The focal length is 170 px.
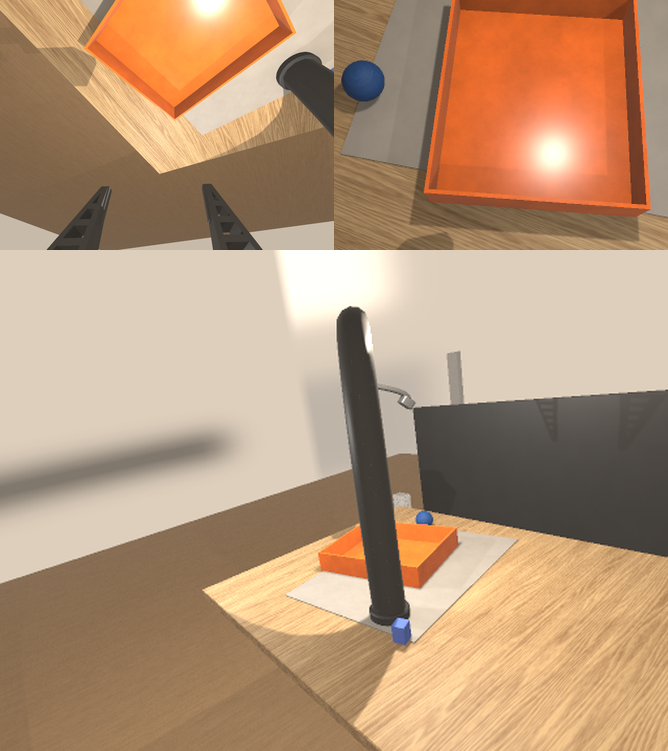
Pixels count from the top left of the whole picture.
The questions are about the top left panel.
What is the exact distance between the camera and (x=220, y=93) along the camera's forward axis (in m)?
0.473

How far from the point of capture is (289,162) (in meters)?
2.144

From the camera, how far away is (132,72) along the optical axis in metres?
0.431

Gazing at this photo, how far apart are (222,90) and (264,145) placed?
1778mm

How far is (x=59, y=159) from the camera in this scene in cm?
219.8

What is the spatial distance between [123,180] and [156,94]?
2.295m

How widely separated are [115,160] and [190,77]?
1.963 m

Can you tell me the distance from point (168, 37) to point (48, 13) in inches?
9.85

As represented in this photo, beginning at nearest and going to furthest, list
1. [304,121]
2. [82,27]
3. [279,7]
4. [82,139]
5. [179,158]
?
[279,7]
[82,27]
[304,121]
[179,158]
[82,139]

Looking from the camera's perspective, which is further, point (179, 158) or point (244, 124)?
point (179, 158)

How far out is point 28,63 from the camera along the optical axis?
137.3 cm

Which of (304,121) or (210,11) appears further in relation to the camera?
(304,121)

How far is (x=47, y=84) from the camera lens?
4.905ft

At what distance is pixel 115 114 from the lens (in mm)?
533

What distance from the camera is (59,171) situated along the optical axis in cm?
236.4

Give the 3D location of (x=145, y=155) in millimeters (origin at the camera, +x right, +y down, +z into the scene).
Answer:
(-84, 117, 663)

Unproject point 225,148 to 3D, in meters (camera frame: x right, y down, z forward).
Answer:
(0.210, 0.086, 0.628)
